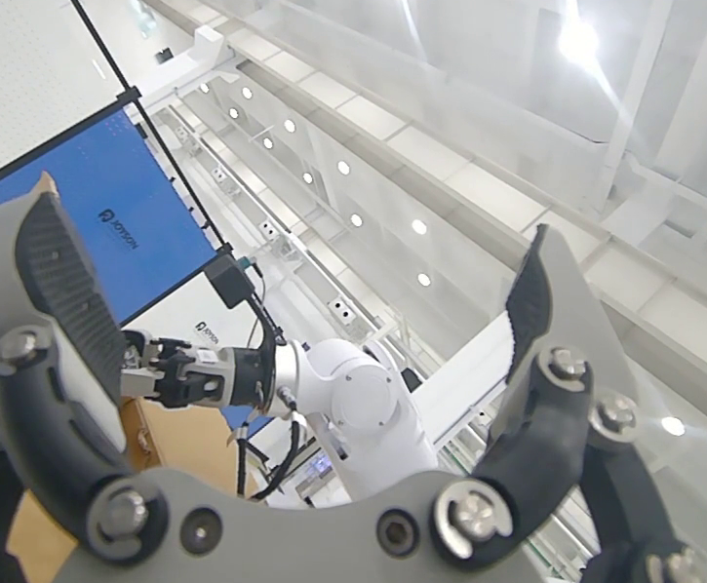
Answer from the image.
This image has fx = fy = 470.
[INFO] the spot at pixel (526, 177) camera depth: 7.54 m
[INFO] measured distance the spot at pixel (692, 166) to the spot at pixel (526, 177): 2.33 m
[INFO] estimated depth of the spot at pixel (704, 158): 5.45 m
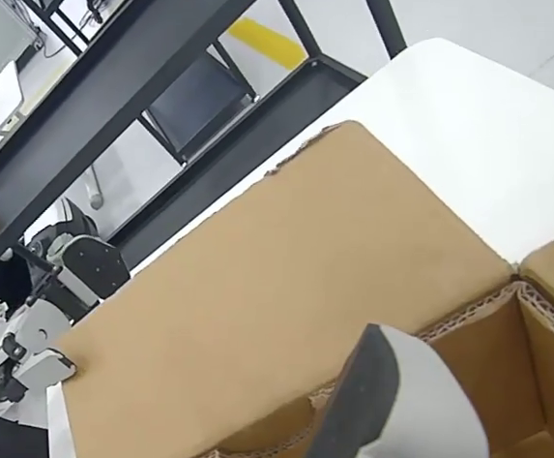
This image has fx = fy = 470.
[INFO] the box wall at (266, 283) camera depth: 0.25 m
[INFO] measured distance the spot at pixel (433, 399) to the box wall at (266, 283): 0.17 m
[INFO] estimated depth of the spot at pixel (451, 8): 1.67 m
